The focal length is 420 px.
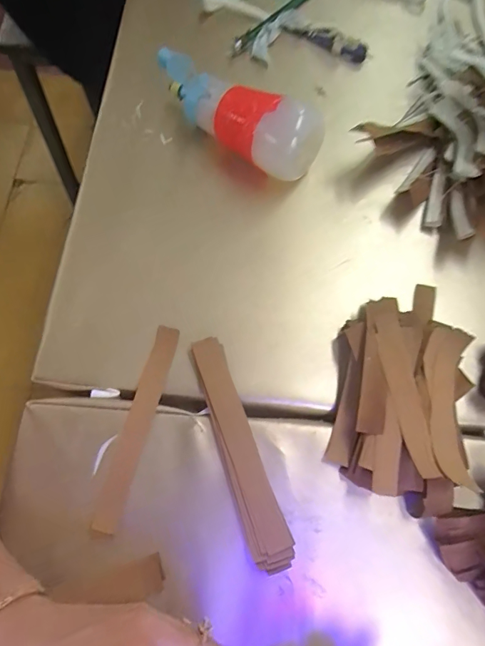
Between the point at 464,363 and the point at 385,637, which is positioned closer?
the point at 385,637

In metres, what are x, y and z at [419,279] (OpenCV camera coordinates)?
(0.158, -0.039, 0.375)

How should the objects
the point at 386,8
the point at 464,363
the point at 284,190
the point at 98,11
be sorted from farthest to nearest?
the point at 98,11 > the point at 386,8 > the point at 284,190 > the point at 464,363

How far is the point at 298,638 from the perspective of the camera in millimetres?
295

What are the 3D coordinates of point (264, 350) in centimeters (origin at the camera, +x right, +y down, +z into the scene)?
(2.0, 2.4, 36.6)

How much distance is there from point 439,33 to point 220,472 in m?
0.462

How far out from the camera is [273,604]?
301 millimetres

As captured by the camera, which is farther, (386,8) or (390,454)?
(386,8)

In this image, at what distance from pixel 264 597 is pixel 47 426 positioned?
0.208 metres

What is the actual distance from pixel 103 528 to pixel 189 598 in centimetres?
8.0

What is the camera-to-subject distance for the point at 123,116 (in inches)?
16.46

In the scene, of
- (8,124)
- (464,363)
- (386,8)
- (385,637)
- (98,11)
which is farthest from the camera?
(8,124)

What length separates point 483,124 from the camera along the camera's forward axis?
0.360m

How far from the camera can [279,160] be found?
366 mm

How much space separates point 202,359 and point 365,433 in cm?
14.1

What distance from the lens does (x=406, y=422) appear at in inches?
11.92

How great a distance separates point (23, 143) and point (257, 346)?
3.548 feet

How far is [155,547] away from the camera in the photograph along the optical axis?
0.311 meters

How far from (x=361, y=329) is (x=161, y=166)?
0.802 feet

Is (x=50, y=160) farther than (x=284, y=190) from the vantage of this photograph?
Yes

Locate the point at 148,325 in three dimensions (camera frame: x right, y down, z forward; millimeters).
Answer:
(-91, 2, 410)

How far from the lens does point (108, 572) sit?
30.6 cm

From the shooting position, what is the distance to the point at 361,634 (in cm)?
29.7
